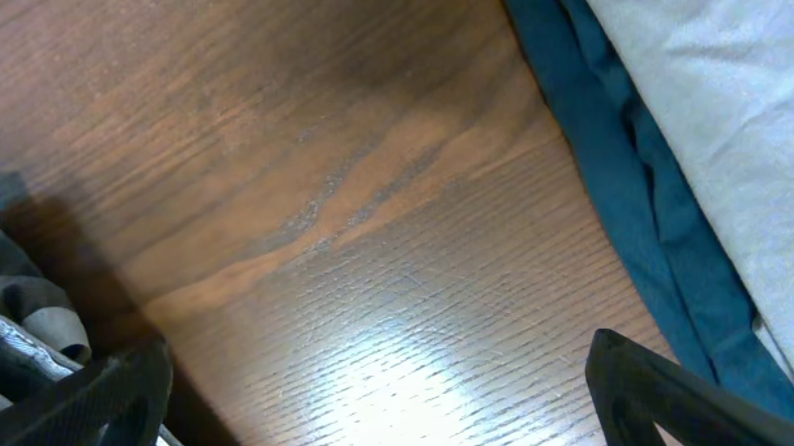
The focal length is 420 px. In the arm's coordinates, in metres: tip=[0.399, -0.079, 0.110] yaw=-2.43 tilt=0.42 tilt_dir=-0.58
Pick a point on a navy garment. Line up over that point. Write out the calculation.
Navy garment: pixel (676, 261)
Where the gripper would land: (406, 275)
Gap right in the image ≈ 0.124 m
Gap up in the image ≈ 0.012 m
Image right, in the arm's axes = (cos(yaw), sin(yaw)) = (cos(-2.43), sin(-2.43)) = (-0.757, -0.653)
Image up, in the arm's axes = (-sin(yaw), cos(yaw)) = (0.653, -0.757)
Move = gap right × image right + gap up × image up = 0.124 × (-0.757, -0.653) + 0.012 × (0.653, -0.757) = (-0.086, -0.090) m
New position = tip + move = (0.399, -0.079) + (-0.086, -0.090) = (0.313, -0.169) m
Distance to move = √((-0.086)² + (-0.090)²) = 0.124 m
Already lined up (within 0.02 m)? 0.124 ≥ 0.02, so no
